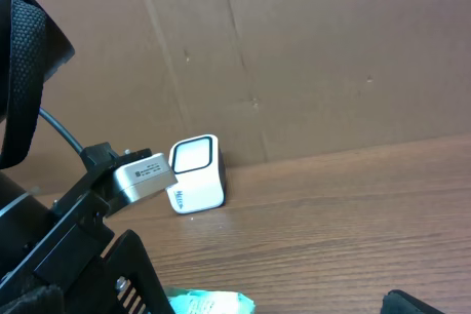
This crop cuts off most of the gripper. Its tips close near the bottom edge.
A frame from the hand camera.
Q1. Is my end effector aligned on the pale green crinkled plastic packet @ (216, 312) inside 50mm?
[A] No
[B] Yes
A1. A

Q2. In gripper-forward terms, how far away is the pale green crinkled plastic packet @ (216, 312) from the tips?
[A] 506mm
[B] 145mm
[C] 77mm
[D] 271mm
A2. C

